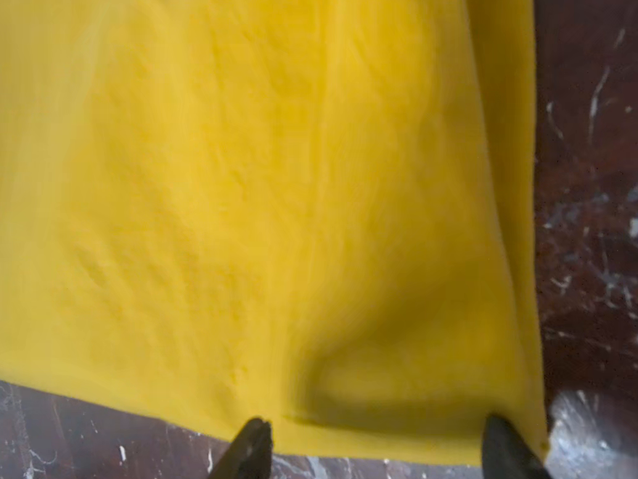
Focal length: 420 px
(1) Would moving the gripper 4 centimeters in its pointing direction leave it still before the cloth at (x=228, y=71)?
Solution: Yes.
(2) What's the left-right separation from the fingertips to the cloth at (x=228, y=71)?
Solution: 4 centimeters to the left, approximately.
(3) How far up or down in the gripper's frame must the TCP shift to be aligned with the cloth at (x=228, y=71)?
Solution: Go 7 centimeters up.
